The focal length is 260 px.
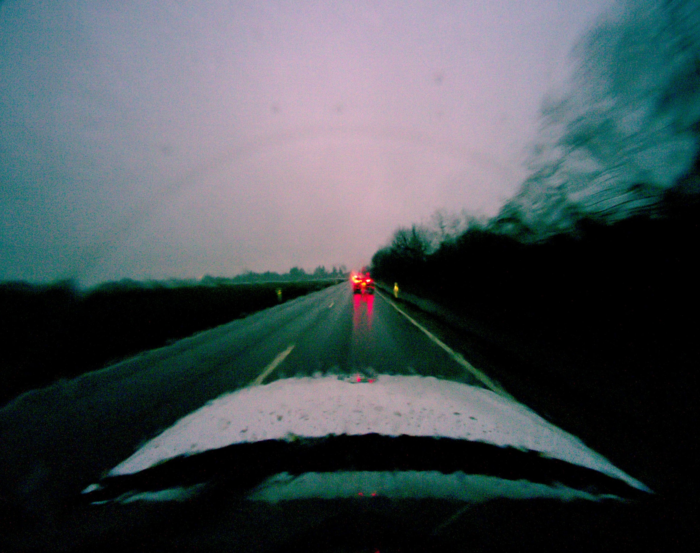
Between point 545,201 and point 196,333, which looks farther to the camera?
point 545,201

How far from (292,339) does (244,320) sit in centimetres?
513

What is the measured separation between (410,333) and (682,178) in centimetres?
864

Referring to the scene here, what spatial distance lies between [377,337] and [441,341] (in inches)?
61.0

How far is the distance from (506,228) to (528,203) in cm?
312

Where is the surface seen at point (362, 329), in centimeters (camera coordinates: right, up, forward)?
(21, -155, 757)

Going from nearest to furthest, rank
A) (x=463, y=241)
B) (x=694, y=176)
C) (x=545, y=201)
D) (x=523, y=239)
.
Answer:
1. (x=694, y=176)
2. (x=545, y=201)
3. (x=523, y=239)
4. (x=463, y=241)

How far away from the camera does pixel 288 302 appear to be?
58.8 ft

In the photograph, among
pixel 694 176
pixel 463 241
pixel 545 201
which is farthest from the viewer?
pixel 463 241

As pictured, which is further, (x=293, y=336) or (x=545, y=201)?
(x=545, y=201)

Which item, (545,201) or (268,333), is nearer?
(268,333)

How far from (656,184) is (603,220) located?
8.87 ft

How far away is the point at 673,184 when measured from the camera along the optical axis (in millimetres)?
8227

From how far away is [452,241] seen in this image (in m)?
21.6

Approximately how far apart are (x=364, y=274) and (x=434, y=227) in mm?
15177

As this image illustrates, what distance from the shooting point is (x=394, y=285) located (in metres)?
19.2

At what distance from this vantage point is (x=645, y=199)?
8730mm

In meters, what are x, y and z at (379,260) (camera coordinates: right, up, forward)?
(5.07, 2.87, 53.42)

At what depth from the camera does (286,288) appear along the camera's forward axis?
1954 cm

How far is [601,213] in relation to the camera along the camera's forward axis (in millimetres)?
10024

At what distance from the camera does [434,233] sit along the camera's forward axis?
33.7 meters

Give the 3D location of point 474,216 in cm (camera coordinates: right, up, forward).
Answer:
(1054, 514, 2314)

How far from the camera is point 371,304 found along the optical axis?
24.5 metres
